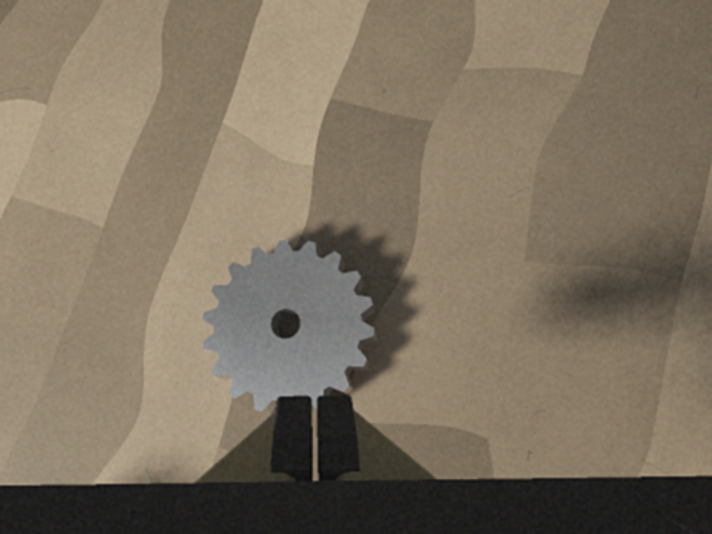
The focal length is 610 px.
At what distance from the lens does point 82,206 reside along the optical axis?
19.8cm

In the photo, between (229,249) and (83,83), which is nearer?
(229,249)

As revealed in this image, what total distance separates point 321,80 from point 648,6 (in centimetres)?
10.1

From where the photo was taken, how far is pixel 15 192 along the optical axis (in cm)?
20.3

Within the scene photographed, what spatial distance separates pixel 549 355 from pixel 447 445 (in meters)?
0.036

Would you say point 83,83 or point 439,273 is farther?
point 83,83

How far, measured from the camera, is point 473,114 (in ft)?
0.621

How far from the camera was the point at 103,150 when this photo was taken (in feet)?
0.665

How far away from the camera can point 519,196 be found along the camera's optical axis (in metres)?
0.181

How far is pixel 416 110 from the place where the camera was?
192mm

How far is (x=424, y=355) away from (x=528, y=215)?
50 millimetres

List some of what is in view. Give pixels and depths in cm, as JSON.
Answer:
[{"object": "gear", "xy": [263, 315], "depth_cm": 17.1}]

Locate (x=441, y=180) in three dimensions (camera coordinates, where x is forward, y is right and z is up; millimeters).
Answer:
(185, 25, 26)

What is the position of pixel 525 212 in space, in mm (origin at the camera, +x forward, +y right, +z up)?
(179, 48, 15)

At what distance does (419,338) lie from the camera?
0.568 ft

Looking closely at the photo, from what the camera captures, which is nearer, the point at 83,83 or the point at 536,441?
the point at 536,441

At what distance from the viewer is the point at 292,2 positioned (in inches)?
8.22

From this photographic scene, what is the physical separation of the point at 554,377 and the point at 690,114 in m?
0.085
